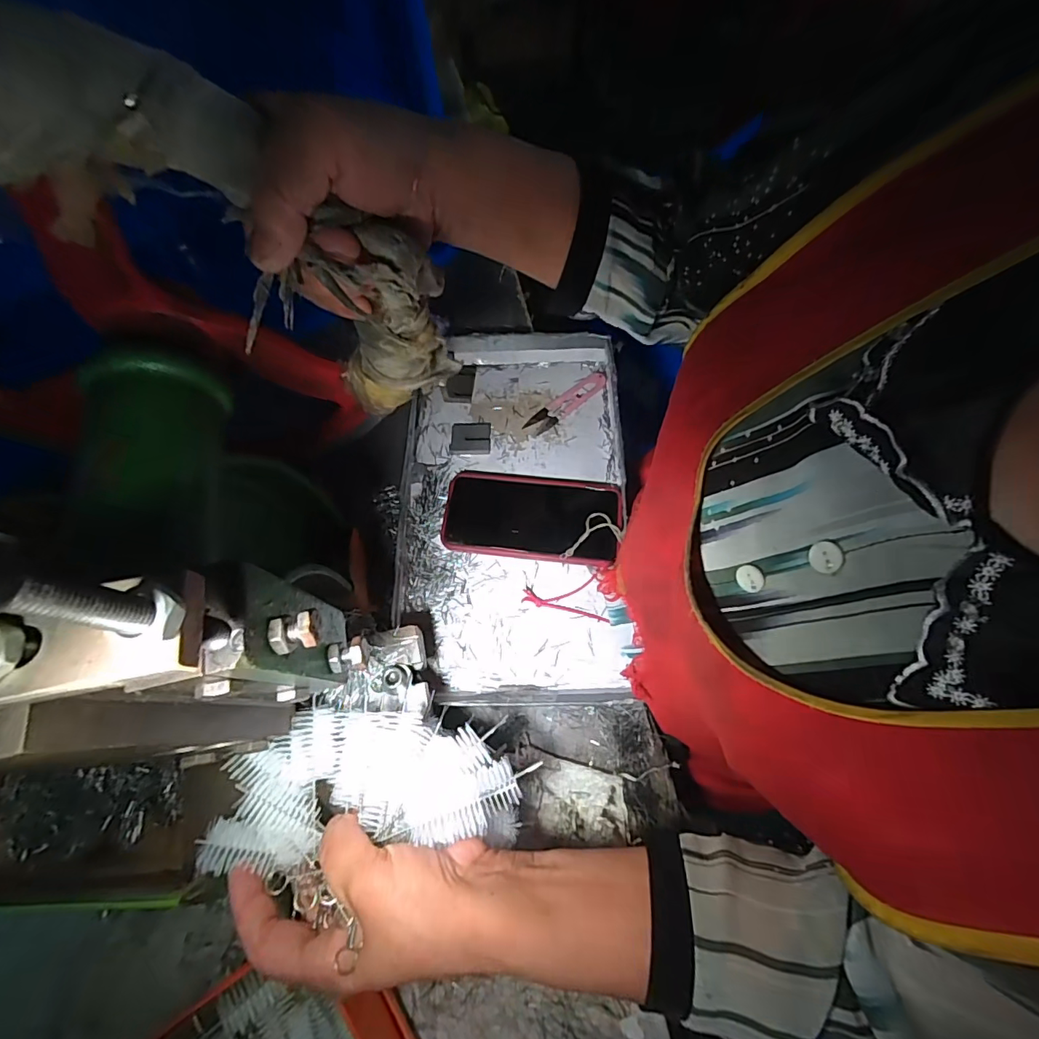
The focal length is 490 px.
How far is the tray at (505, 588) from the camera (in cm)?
45.9
